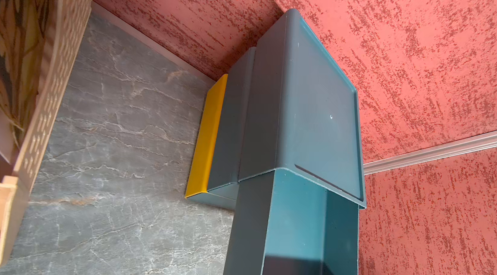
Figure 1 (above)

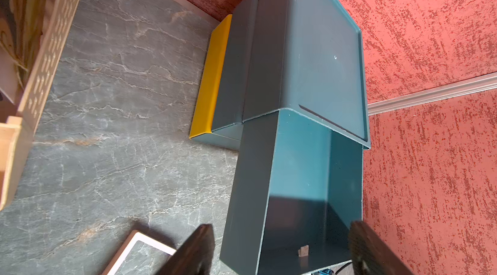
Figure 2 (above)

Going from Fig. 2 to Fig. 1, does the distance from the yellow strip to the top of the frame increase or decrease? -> increase
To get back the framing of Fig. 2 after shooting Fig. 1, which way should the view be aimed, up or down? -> down
